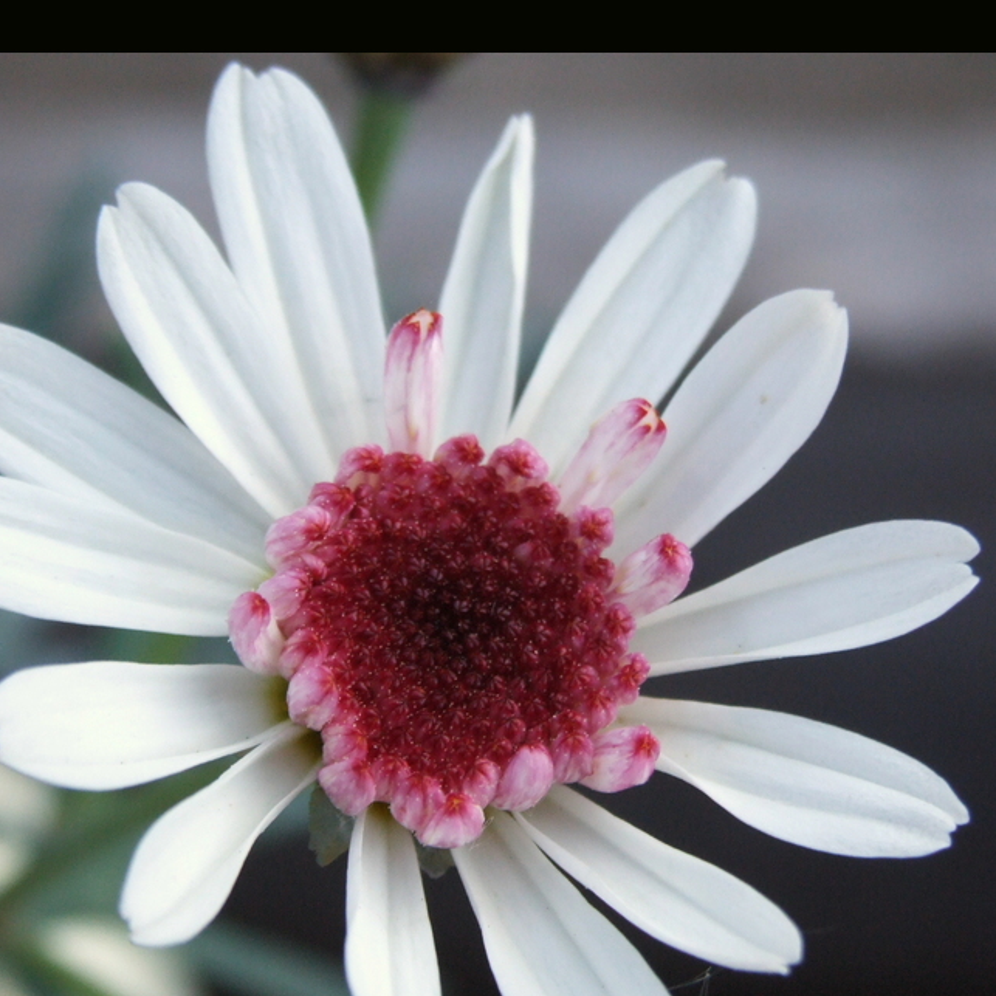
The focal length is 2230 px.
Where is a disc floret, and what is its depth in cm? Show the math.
Pixel: (459, 625)
Edges: (319, 778), (659, 439)
Span in the image = sqrt((659 - 319)^2 + (778 - 439)^2) = 480 px
Real span ≈ 2.0 cm
Depth = focal length * real span / span in the image = 2230 * 2.0 / 480 = 9.3 cm
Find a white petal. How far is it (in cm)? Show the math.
Pixel: (301, 242)
Edges: (239, 65), (363, 440)
Span in the image = sqrt((363 - 239)^2 + (440 - 65)^2) = 395 px
Real span ≈ 1.6 cm
Depth = focal length * real span / span in the image = 2230 * 1.6 / 395 = 9.0 cm
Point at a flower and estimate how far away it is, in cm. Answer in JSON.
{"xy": [429, 570], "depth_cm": 9.4}
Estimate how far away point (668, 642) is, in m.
0.090
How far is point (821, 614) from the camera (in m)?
0.086
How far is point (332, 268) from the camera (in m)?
0.089
